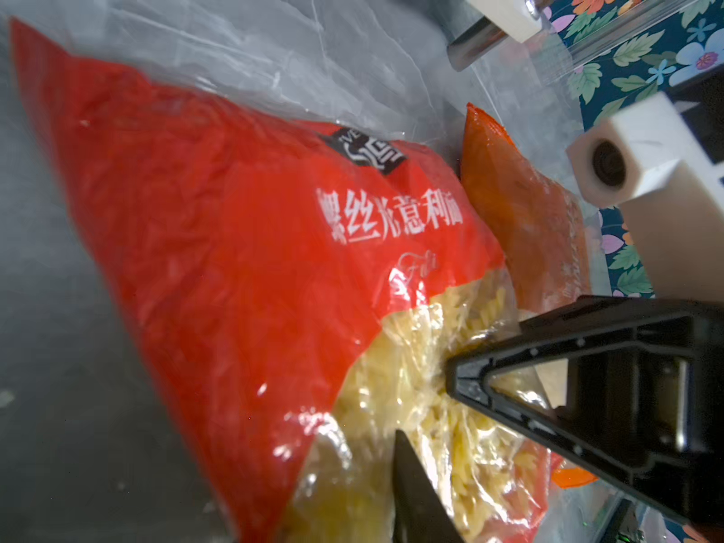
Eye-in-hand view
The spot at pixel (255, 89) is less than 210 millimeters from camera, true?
yes
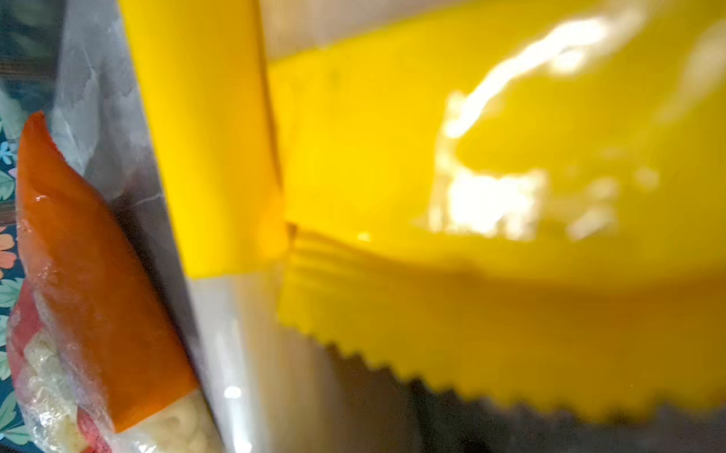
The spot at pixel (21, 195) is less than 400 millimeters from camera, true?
yes
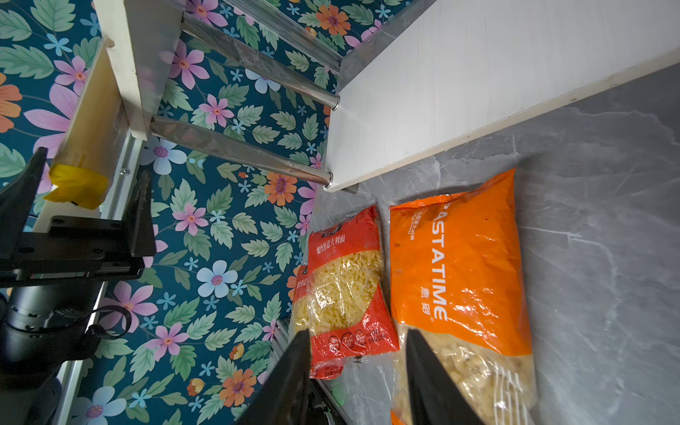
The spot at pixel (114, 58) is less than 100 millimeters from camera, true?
no
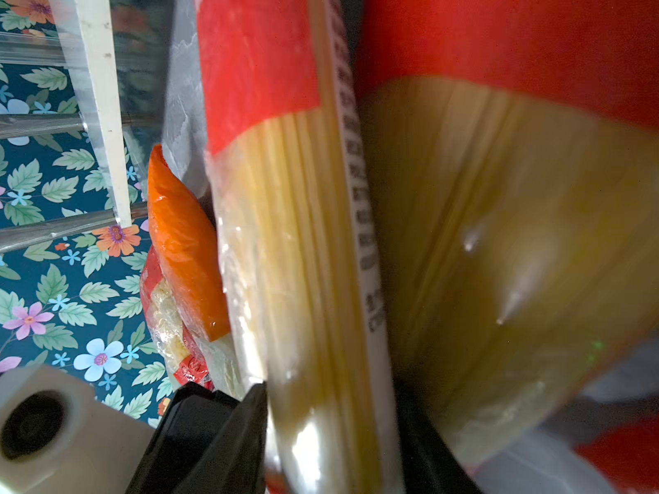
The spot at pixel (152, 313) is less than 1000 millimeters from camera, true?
yes
